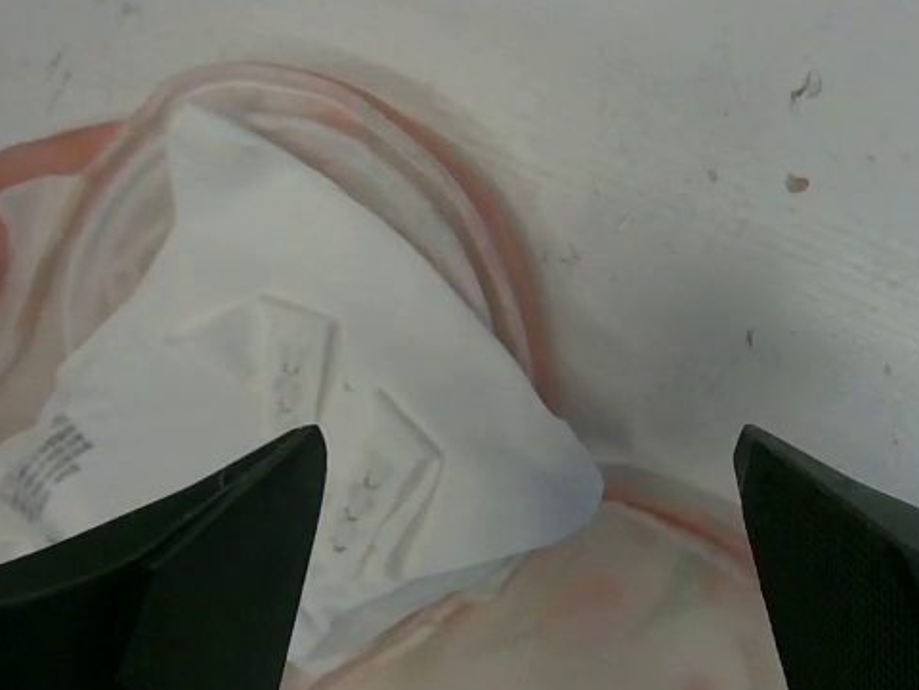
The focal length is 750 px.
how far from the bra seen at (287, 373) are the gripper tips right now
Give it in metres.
0.111 meters
